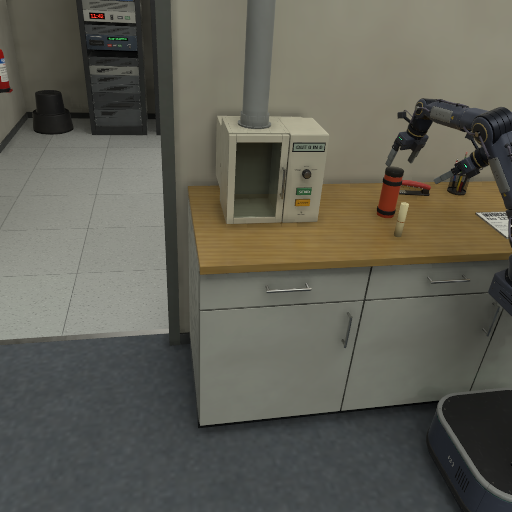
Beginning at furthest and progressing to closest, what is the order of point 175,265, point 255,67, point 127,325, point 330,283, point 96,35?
point 96,35, point 127,325, point 175,265, point 330,283, point 255,67

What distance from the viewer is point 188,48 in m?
1.789

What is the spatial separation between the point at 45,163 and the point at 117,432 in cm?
329.4

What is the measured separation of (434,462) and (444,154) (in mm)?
1332

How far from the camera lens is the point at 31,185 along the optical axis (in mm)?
4086

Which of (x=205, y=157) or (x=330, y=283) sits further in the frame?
(x=205, y=157)

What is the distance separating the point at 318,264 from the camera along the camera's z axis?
160.0cm

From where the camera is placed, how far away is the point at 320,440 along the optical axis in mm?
2042

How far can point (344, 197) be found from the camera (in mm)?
2058

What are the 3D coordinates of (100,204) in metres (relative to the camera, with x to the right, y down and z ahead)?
(-1.242, -0.411, 3.853)

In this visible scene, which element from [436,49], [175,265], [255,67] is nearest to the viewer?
[255,67]

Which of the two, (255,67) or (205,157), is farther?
(205,157)

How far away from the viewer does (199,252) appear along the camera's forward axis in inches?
62.83

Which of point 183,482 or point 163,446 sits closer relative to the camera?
point 183,482

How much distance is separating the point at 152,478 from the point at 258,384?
0.537m

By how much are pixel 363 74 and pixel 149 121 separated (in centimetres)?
440.8

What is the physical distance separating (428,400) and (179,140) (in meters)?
1.549

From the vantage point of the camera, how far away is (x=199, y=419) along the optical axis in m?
1.956

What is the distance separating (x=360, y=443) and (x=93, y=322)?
1502 mm

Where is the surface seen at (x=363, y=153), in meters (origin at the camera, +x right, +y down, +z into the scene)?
(0.476, -0.454, 2.137)

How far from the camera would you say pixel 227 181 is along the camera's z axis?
1.696 metres

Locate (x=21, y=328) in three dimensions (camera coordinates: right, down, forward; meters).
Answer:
(-1.231, 0.381, 2.534)

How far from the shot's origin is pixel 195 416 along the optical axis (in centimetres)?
211.1
